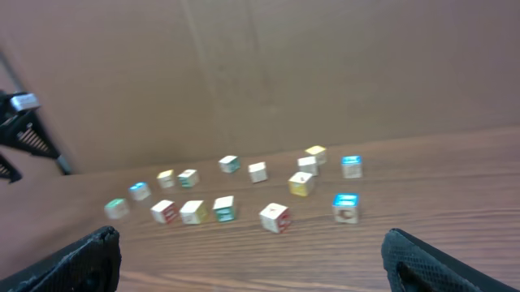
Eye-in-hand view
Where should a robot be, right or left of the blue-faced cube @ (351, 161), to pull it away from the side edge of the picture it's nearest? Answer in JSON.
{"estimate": "left"}

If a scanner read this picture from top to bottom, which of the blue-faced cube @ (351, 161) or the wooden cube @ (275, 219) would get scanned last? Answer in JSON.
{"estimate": "the wooden cube"}

